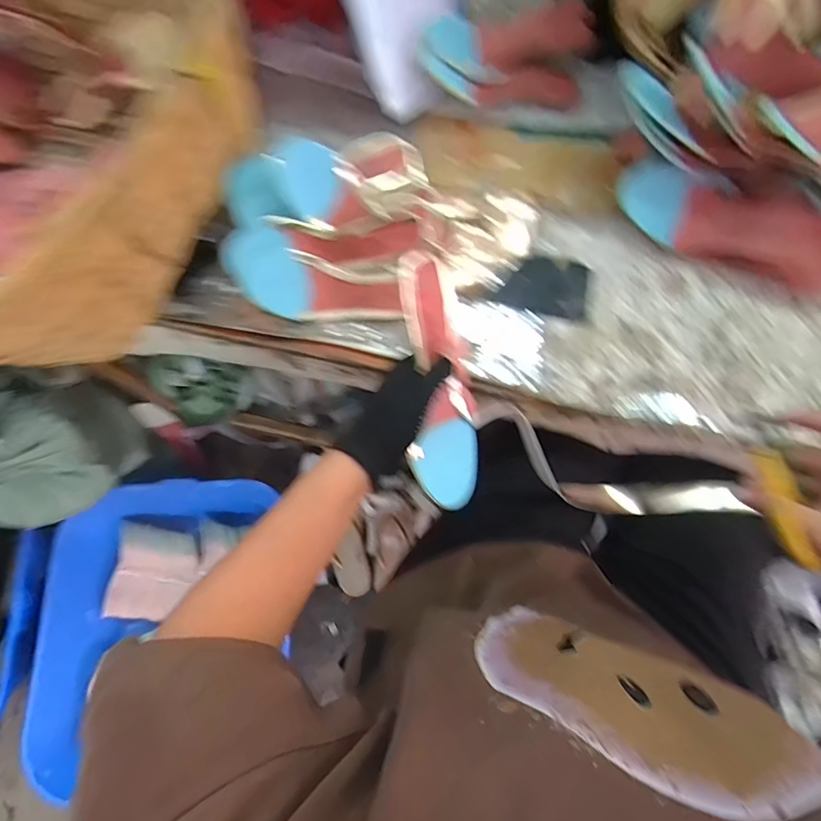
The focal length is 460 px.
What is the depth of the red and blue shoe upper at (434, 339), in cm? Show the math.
Edges: (430, 254), (443, 511)
Real size ≈ 21.6 cm
Apparent size = √((443 − 430)² + (511 − 254)²) = 257 px
Depth = focal length × real size / apparent size = 460 × 21.6 / 257 = 38.7 cm
